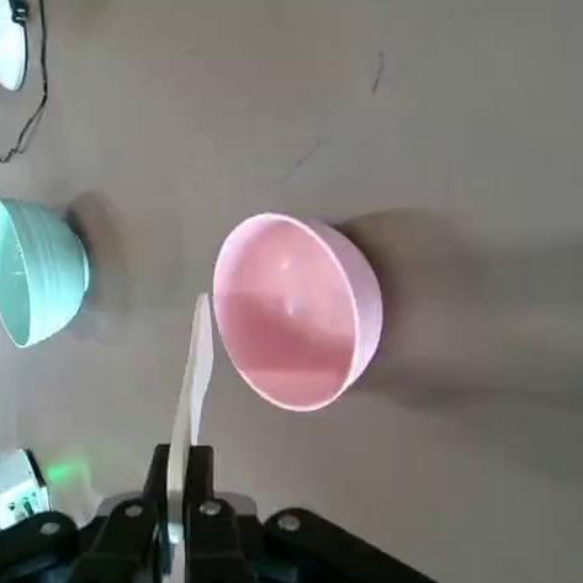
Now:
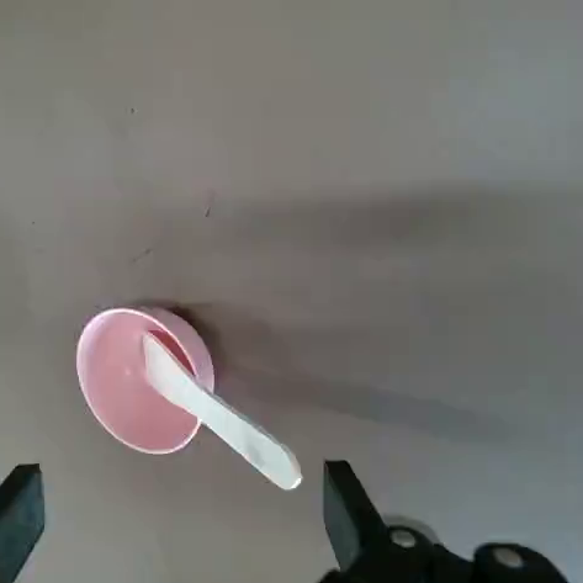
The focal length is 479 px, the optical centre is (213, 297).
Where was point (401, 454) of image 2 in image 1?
out of view
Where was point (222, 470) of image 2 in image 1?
[398, 455]
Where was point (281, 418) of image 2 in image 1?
[489, 377]
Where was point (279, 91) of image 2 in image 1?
out of view
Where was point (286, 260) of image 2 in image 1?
[496, 123]
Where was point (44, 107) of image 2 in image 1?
[196, 22]
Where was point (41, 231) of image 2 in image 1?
[194, 165]
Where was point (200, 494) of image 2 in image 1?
[367, 488]
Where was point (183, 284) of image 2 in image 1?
[344, 194]
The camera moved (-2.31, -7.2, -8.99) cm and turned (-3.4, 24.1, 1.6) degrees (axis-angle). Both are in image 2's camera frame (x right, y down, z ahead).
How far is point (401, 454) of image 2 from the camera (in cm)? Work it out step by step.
In image 1: out of view, so can't triangulate
Depth ≈ 33.7 cm
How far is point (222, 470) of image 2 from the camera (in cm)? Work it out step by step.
In image 1: (398, 455)
Lens distortion: small
Without the rotation = (398, 455) rotated by (3.4, -24.1, -1.6) degrees = (190, 412)
Disparity in y = 412 - 470 = -58 px
Pixels from centre = 412 - 297 = 115 px
Depth = (focal length × move down - pixels from centre × move ahead) / disparity = (479 × (-7.2) - 115 × (-8.99)) / (-58) = (-3448.8 - (-1033.85)) / (-58) = -2414.95 / (-58) = 41.6 cm
